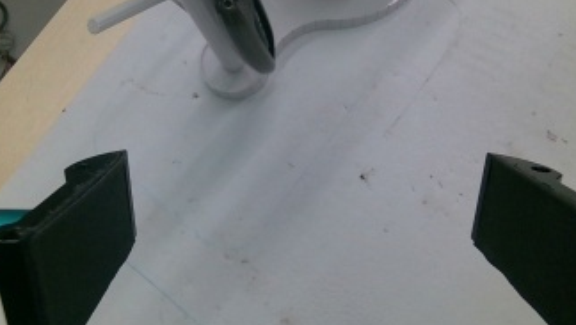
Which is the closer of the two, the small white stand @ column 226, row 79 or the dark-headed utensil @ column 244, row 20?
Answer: The dark-headed utensil is closer to the camera.
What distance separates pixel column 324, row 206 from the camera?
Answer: About 307 mm.
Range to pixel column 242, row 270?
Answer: Close to 304 mm.
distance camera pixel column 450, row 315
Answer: It's roughly 291 mm from the lens.
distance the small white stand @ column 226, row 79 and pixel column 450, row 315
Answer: It's about 247 mm.
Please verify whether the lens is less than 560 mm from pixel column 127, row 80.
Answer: yes
